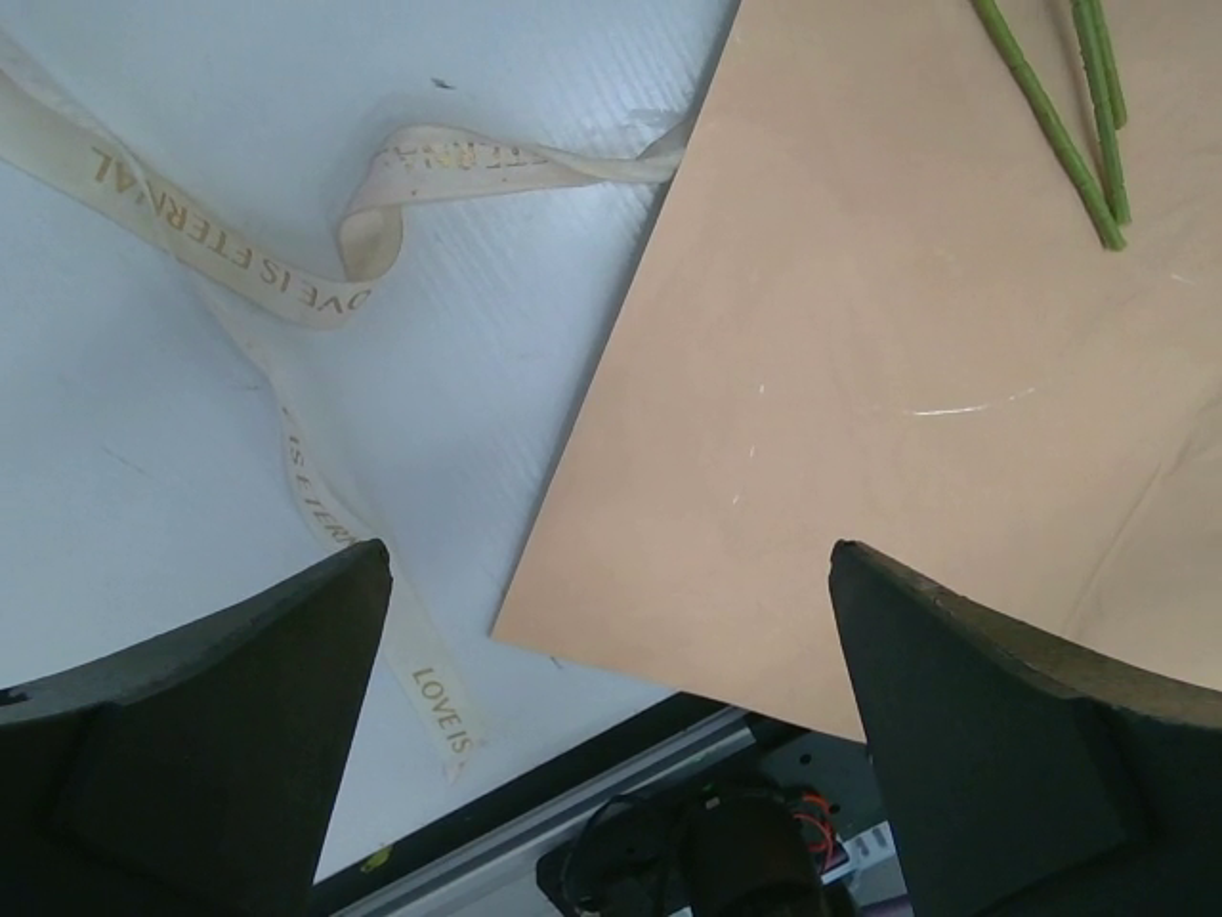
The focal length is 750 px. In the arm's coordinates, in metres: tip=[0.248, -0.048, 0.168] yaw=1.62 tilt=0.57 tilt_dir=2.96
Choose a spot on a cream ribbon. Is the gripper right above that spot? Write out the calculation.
Cream ribbon: pixel (52, 138)
Where the gripper would land: (554, 387)
Gap right in the image ~ -0.160 m
Gap up in the image ~ 0.089 m
Image right, in the arm's axes = (cos(yaw), sin(yaw)) = (cos(1.62), sin(1.62)) = (-0.049, 0.999)
Image up, in the arm's axes = (-sin(yaw), cos(yaw)) = (-0.999, -0.049)
Move = gap right * image right + gap up * image up = -0.160 * (-0.049, 0.999) + 0.089 * (-0.999, -0.049) = (-0.081, -0.164) m
Goal = tip + move = (0.248, -0.048) + (-0.081, -0.164) = (0.167, -0.212) m
Length of the move = sqrt((-0.081)**2 + (-0.164)**2) = 0.183 m
Lined up (within 0.02 m)? 0.183 >= 0.02, so no
